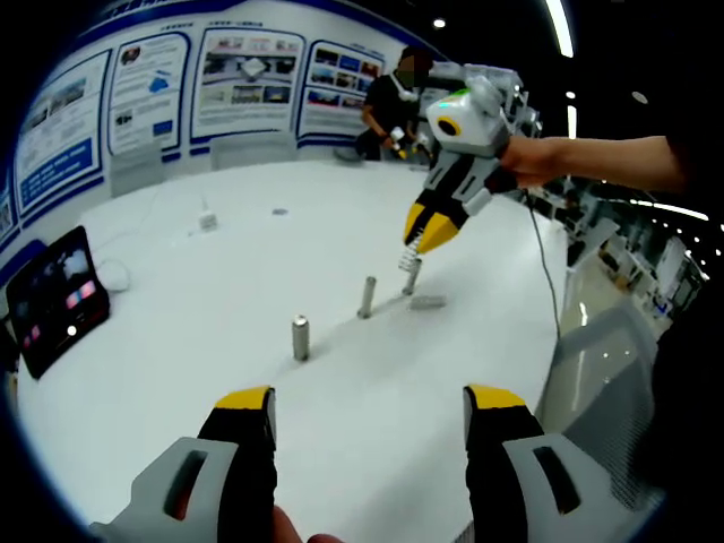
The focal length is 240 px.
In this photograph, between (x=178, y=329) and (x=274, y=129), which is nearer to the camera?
(x=178, y=329)

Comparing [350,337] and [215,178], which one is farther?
[215,178]

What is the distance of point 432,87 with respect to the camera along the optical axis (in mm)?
2314

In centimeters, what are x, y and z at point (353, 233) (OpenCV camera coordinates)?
(-2.5, -8.8, 47.9)

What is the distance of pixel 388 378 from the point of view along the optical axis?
0.755 ft

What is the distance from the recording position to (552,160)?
0.192 m

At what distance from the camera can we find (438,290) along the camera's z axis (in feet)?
1.215

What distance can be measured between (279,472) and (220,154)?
3.526 ft

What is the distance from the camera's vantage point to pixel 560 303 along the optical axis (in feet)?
1.344

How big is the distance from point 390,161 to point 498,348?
4.868ft

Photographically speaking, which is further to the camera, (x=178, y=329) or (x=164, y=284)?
(x=164, y=284)

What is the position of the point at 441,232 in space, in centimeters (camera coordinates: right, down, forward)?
(7.5, -4.4, 22.6)

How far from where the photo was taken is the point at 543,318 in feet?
1.164

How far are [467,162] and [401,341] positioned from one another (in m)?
0.221

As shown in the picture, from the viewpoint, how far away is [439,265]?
0.435 m

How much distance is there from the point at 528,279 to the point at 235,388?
22.92 inches

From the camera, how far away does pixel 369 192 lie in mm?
734

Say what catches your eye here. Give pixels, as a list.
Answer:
- loose spring (408, 258)
